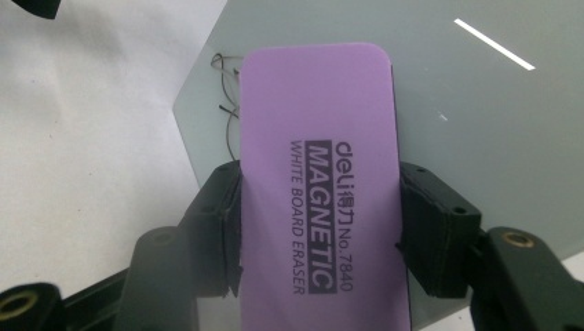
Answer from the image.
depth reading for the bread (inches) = no bread in this image
estimated 3D distance, the spot at pixel (168, 167) to the spot at pixel (116, 80) (inches) = 4
eraser pixel = (320, 193)
estimated depth of the spot at pixel (570, 115) (inches) = 3
